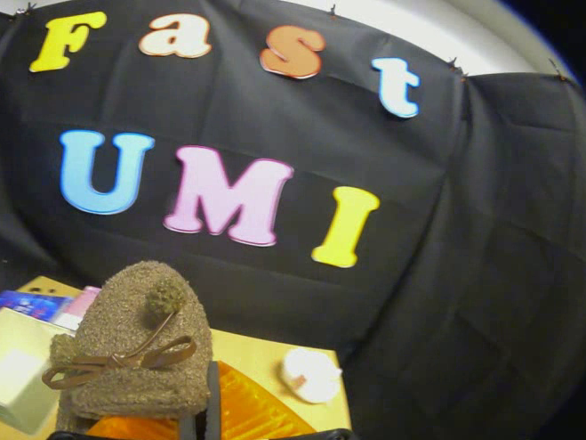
depth at the point at (381,119): 0.927 metres
measured depth of the point at (184,57): 0.757 metres
camera range to the point at (176,198): 0.862 metres
farther from camera (the point at (208,270) vs the point at (234,397)): The point at (208,270)
the point at (147,227) depth (from camera): 0.866 metres
the point at (373,237) range from camera: 1.031 metres
